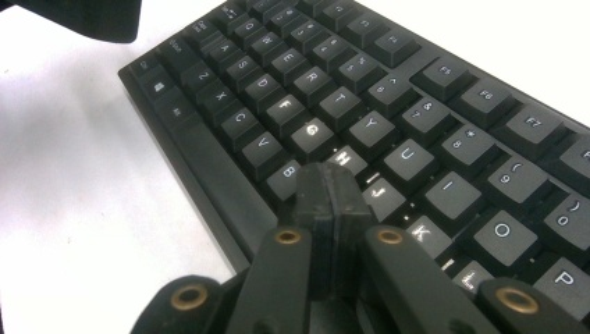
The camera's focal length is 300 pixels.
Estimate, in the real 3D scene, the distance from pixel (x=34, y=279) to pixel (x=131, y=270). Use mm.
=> Roughly 48 millimeters in a straight line.
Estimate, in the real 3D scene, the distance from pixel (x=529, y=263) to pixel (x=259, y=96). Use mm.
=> Roughly 117 millimeters in a straight line.
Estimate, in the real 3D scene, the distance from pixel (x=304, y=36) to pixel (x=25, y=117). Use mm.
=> Roughly 186 millimeters in a straight line.
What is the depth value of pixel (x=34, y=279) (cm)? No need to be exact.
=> Approximately 14 centimeters.
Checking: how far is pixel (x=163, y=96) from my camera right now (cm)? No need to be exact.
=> Approximately 15 centimeters.
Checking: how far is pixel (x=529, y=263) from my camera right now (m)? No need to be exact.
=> Estimated at 0.09 meters.
